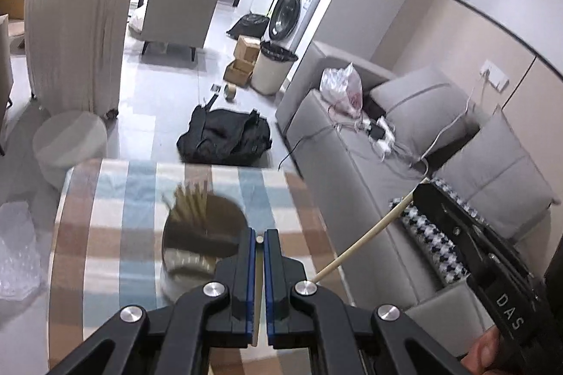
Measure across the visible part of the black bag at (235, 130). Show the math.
True size ≈ 36.5 cm
Endpoints: (187, 128), (270, 133)
Size in pixels = √((270 - 187)² + (133 - 128)²) = 83 px
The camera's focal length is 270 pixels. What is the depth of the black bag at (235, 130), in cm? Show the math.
Distance from the camera = focal length × true size / size in pixels = 270 × 36.5 / 83 = 118.7 cm
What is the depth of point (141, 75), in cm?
136.6
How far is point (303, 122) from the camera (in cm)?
116.9
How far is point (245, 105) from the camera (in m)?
1.49
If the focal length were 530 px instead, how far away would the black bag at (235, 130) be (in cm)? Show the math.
Distance from the camera = focal length × true size / size in pixels = 530 × 36.5 / 83 = 233.1 cm
